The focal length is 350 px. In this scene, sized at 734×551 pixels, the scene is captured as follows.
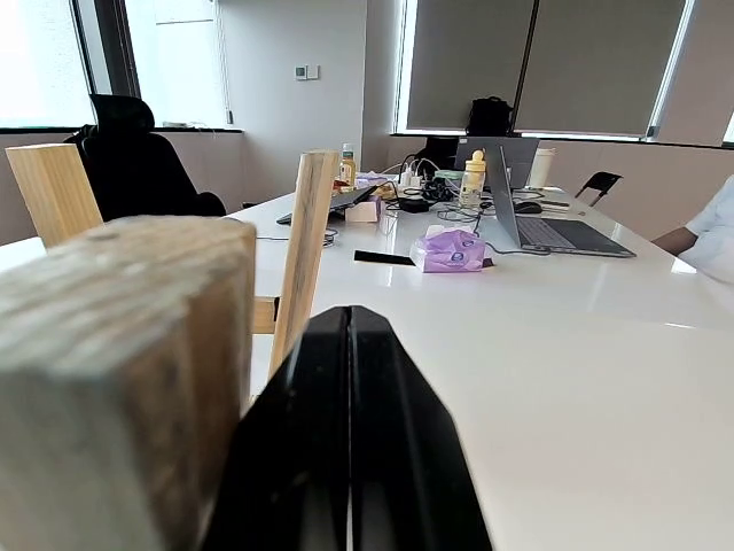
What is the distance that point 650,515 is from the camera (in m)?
0.247

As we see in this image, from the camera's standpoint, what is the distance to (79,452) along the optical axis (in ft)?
0.154

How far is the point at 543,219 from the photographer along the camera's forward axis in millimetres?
1039

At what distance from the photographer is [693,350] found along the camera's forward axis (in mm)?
442

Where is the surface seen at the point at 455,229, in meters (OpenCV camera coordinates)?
(0.192, -0.127, 0.668)

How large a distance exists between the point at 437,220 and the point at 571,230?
1.162 ft

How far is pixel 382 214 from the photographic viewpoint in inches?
44.39

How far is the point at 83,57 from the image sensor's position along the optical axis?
162.0 cm

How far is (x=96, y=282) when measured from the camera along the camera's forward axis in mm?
62

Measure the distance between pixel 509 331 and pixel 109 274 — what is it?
0.488m

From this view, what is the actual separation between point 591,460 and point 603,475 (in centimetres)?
1.5

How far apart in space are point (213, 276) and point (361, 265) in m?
0.626

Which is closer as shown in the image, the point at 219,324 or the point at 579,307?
the point at 219,324

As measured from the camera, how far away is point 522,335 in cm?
46.5

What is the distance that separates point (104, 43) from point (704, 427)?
2.432 metres

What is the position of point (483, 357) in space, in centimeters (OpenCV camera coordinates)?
(15.3, 7.5, 41.9)

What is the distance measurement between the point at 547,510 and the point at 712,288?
2.135 ft

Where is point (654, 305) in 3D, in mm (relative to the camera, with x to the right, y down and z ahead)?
(476, 17, 556)

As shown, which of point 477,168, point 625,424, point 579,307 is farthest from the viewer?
point 477,168

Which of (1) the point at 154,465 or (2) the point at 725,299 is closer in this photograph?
(1) the point at 154,465

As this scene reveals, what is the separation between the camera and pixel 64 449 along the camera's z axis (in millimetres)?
46

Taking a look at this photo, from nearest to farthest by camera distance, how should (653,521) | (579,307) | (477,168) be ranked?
(653,521) → (579,307) → (477,168)

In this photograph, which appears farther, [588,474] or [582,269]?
[582,269]
